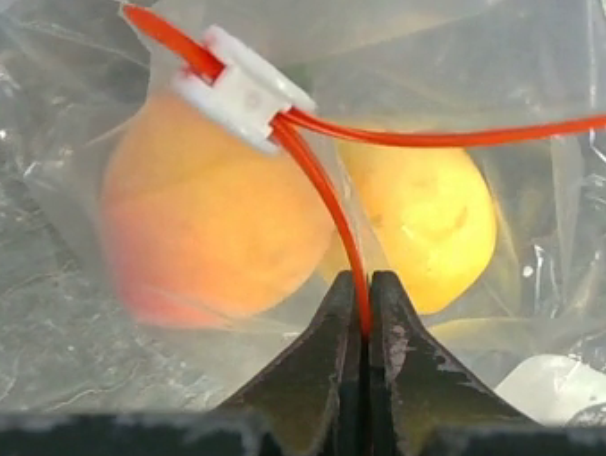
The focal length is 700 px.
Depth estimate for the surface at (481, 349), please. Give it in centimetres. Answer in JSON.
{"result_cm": 36.6}
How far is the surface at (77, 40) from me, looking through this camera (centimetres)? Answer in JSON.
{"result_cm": 26.6}
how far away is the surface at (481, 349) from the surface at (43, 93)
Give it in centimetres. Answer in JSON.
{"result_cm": 24.4}
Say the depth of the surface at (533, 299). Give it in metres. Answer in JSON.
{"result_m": 0.376}
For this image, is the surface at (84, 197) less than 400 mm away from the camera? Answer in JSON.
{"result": true}
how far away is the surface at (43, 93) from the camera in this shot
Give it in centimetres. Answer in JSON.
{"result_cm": 26.5}
